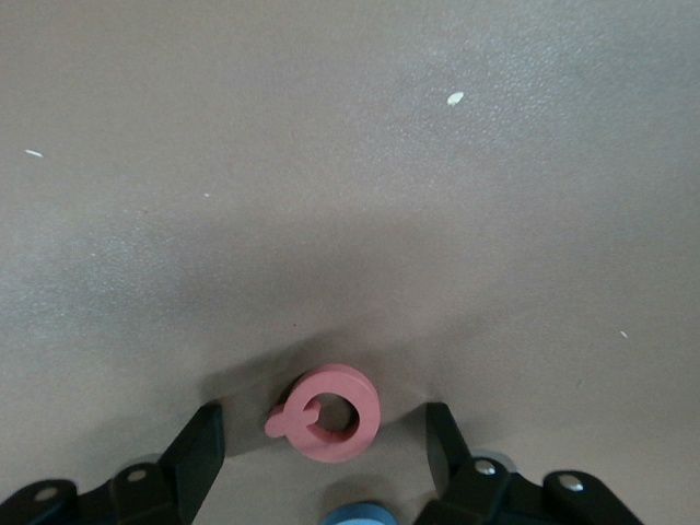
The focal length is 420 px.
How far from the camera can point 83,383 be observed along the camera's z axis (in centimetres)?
14.8

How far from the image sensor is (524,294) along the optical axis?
0.143 m

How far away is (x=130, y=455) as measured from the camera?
15.3 centimetres

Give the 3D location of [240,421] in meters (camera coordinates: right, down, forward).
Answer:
(-0.040, 0.056, 0.150)

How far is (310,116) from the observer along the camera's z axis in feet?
0.440

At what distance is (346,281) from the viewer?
0.467 feet

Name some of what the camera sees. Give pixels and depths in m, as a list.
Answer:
- pink round letter [329, 413]: 0.149 m

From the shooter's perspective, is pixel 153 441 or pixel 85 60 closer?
pixel 85 60

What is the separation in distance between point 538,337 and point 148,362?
0.445ft

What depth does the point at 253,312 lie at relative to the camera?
0.472ft

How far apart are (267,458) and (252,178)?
10.0cm

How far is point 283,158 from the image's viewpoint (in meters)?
0.136

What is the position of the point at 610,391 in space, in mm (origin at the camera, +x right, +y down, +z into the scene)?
(91, 45, 148)

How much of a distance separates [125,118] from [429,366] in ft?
0.425

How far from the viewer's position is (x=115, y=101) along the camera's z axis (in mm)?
133

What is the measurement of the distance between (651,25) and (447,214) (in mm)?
85
